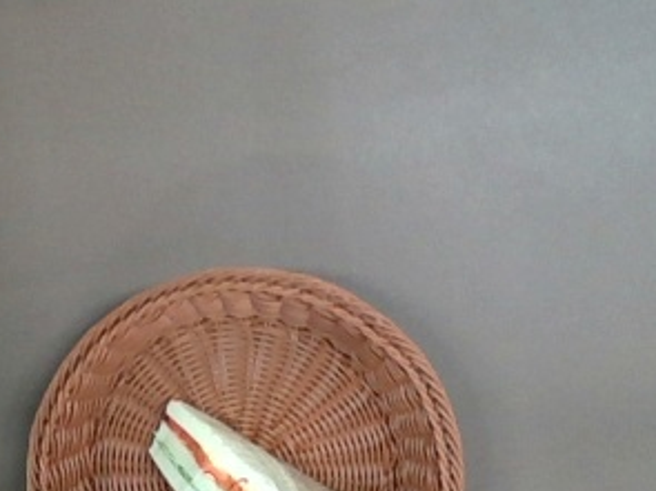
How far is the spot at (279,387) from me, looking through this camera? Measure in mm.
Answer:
around 620 millimeters
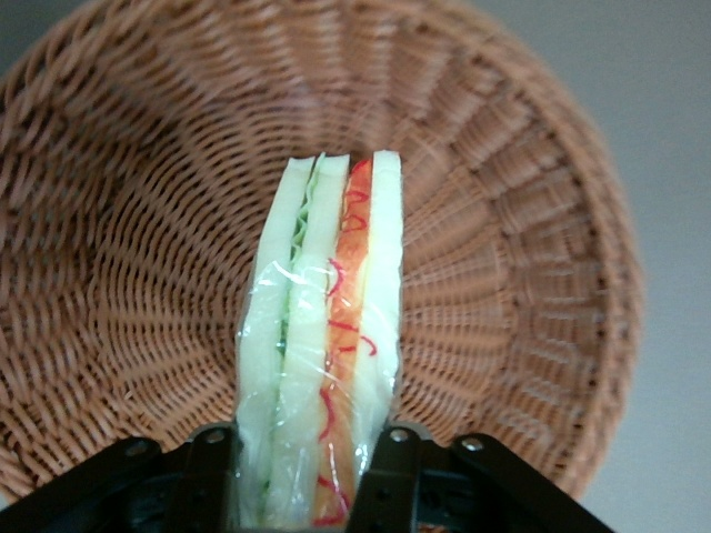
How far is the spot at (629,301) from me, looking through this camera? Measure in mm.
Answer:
around 179 millimeters
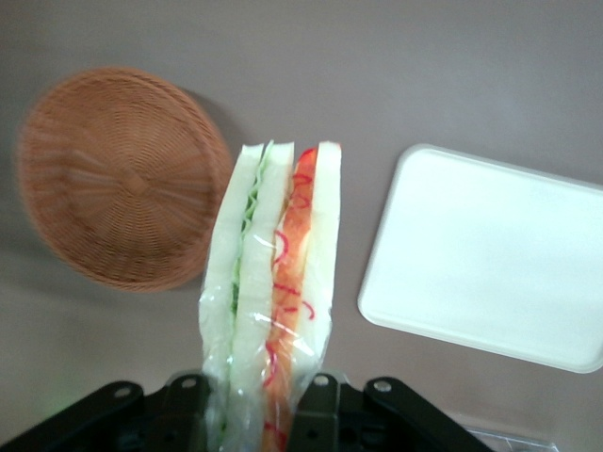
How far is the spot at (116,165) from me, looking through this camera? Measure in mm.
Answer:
around 518 millimeters
